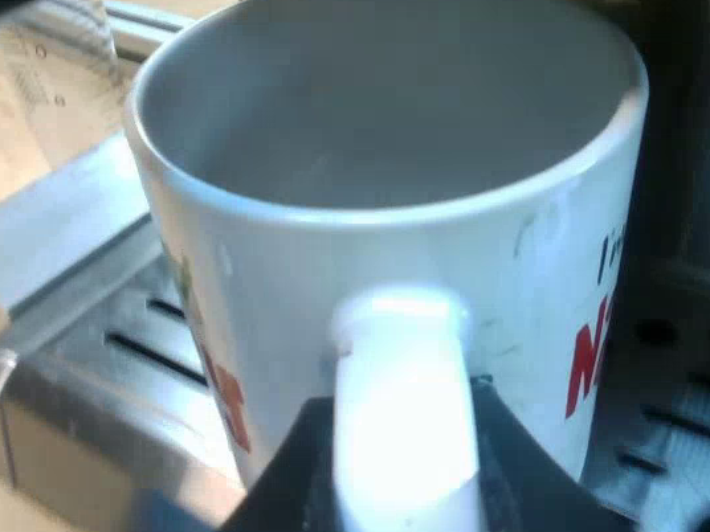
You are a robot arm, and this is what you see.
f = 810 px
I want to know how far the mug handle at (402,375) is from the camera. 0.100 meters
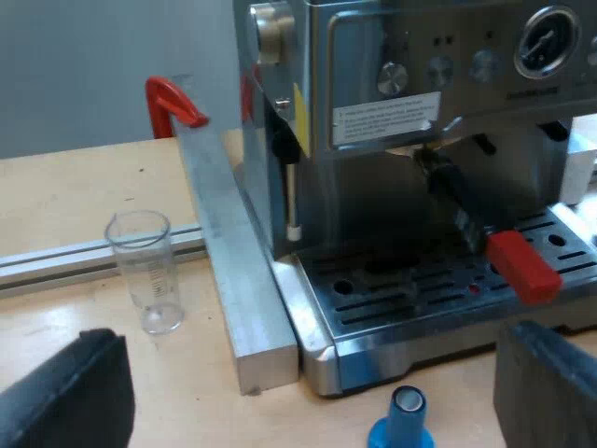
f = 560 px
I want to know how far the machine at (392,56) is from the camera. 0.328 meters
